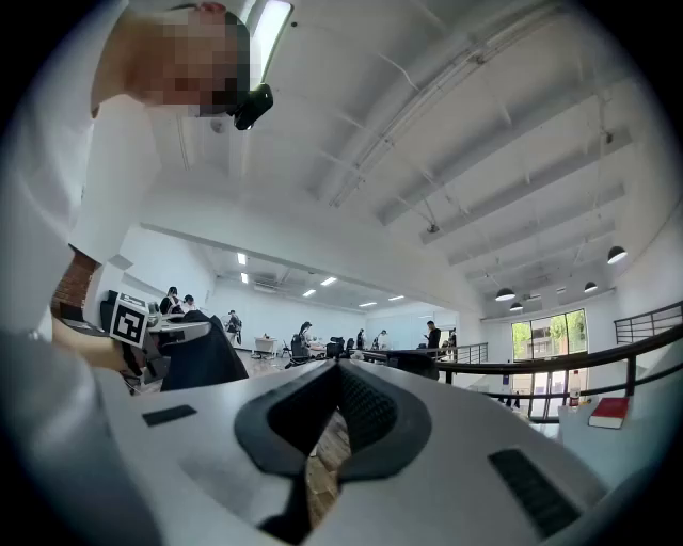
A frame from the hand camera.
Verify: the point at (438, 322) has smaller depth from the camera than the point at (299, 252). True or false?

false

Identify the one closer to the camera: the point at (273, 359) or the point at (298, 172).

Closer: the point at (298, 172)

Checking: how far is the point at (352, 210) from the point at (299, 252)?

They're about 137 centimeters apart.

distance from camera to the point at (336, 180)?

I'd say 219 centimeters.

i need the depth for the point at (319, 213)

Somewhere near 255 centimeters.

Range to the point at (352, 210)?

It's about 291 centimeters away.

